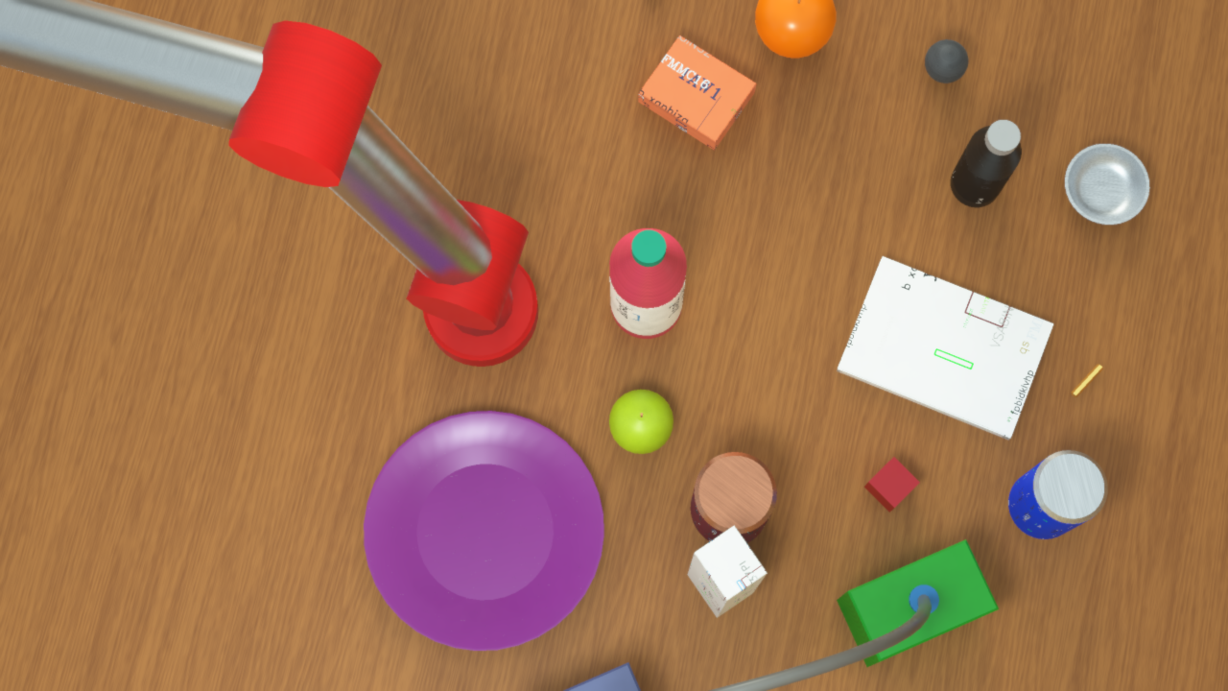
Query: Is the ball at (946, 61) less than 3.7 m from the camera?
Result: Yes
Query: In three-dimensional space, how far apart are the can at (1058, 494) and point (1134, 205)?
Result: Approximately 0.34 m
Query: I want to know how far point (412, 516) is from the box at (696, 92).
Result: Approximately 0.50 m
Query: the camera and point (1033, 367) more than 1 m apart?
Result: Yes
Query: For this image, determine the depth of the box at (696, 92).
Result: Approximately 1.86 m
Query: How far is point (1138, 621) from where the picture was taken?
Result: Approximately 1.77 m
